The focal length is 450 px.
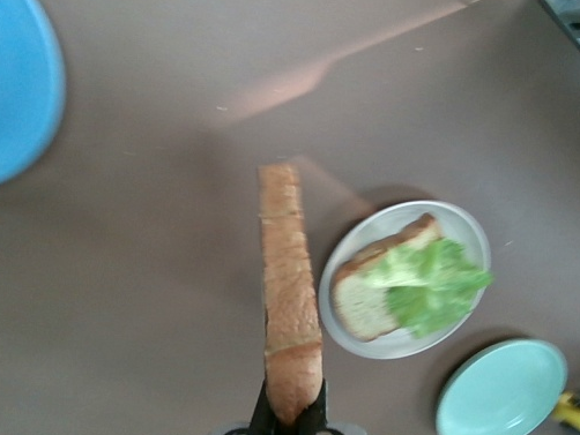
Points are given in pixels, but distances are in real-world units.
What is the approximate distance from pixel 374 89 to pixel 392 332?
0.939 feet

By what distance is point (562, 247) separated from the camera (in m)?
0.557

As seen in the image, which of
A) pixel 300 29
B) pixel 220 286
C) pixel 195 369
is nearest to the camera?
pixel 300 29

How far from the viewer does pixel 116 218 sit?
0.426 meters

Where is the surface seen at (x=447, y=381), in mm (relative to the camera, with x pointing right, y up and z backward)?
(221, -230, -604)

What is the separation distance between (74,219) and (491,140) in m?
0.428

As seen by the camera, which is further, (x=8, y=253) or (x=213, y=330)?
(x=213, y=330)

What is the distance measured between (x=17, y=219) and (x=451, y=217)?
41.9cm

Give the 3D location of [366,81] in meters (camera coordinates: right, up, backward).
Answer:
(0.073, 0.129, -0.426)

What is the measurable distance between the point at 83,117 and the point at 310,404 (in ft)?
1.113

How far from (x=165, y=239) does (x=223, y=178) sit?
8.3cm

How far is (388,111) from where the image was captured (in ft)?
1.450

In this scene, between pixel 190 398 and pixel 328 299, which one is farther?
pixel 190 398

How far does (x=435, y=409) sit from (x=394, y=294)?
0.823ft

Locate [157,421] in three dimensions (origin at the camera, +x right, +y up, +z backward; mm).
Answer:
(-155, -240, -525)

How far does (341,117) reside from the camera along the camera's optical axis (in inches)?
17.09

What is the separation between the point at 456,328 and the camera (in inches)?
22.44

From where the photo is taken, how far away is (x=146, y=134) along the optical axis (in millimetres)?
403

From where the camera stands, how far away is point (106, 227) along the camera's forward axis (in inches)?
16.81

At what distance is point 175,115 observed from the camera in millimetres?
403

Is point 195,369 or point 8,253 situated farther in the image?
point 195,369

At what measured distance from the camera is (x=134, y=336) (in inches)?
18.77

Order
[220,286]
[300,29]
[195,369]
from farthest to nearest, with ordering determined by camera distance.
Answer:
[195,369] > [220,286] > [300,29]
